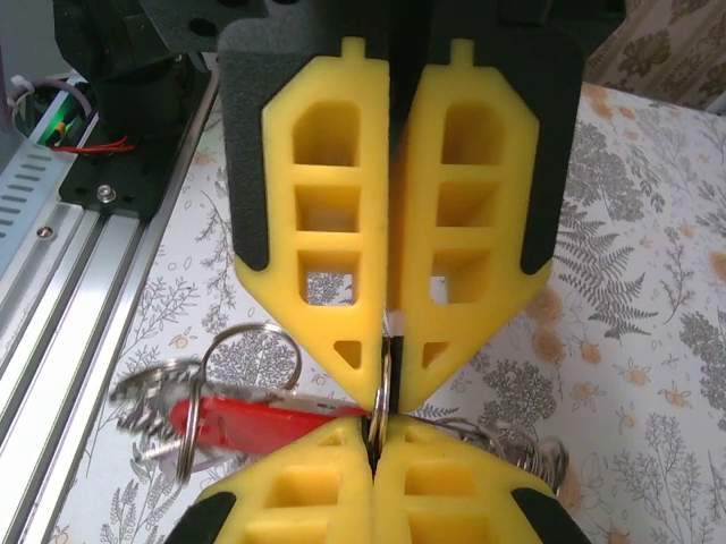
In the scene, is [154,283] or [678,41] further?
[678,41]

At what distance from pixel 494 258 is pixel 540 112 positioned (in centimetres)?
2.6

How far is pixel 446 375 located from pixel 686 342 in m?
0.422

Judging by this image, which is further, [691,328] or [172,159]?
[691,328]

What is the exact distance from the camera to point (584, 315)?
39.1cm

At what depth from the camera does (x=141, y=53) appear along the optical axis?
0.295 metres

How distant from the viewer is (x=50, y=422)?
0.873 feet

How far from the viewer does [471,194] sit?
0.079m

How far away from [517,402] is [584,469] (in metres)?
0.064

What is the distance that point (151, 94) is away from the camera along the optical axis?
342mm

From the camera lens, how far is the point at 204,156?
392mm

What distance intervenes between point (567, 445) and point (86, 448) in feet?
1.063

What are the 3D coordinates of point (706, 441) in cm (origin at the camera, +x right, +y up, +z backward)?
(27.3, -13.6, -35.2)

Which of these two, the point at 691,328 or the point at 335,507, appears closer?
the point at 335,507

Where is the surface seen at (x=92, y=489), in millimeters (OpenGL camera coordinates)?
(-158, -126, -253)

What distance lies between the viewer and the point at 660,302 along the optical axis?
417 mm

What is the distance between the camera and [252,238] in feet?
0.245
